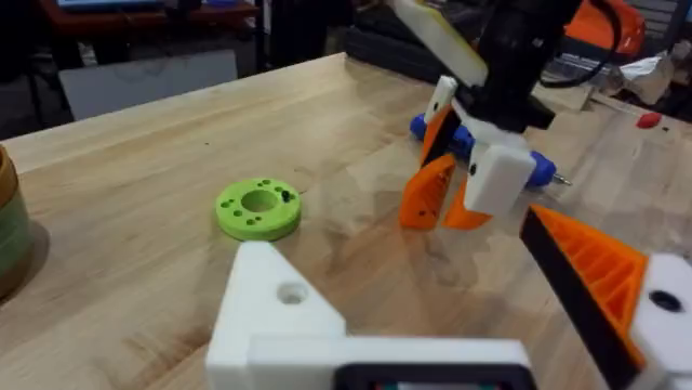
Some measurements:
Input: Depth-wise, the point at <531, 145> or the point at <290, 78>: which comes first?
Output: the point at <531, 145>
Input: Does the point at <424, 171> or the point at <117, 100> sit farther from the camera?
Output: the point at <117, 100>
Input: what is distance of the point at <562, 326> to the camera
Output: approx. 352 mm
